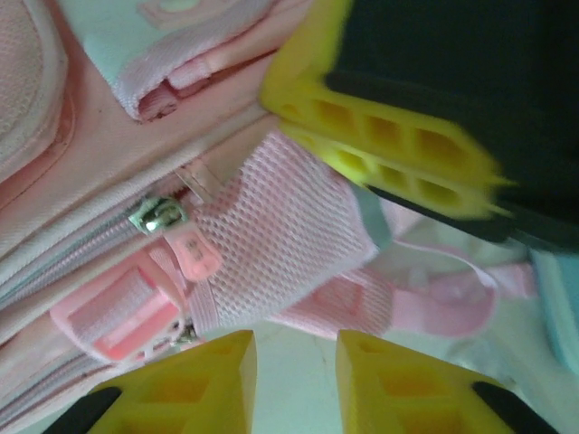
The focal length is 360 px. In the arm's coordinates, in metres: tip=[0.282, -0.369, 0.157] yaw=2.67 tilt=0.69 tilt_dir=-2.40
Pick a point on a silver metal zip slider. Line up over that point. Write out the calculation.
Silver metal zip slider: at (158, 216)
Where the gripper would land: (237, 314)
Gap right in the image: about -0.038 m
Gap up in the image: about 0.037 m
Image right, in the arm's axes = (cos(yaw), sin(yaw)) = (cos(2.67), sin(2.67)) = (-0.891, 0.454)
Image up, in the arm's axes = (-sin(yaw), cos(yaw)) = (-0.454, -0.891)
Move = gap right * image right + gap up * image up = -0.038 * (-0.891, 0.454) + 0.037 * (-0.454, -0.891) = (0.017, -0.050) m
Target = tip + move = (0.282, -0.369) + (0.017, -0.050) = (0.299, -0.419) m
Distance to move = sqrt(0.017^2 + (-0.050)^2) = 0.053 m
Lined up to begin with (within 0.02 m)? 0.053 >= 0.02, so no
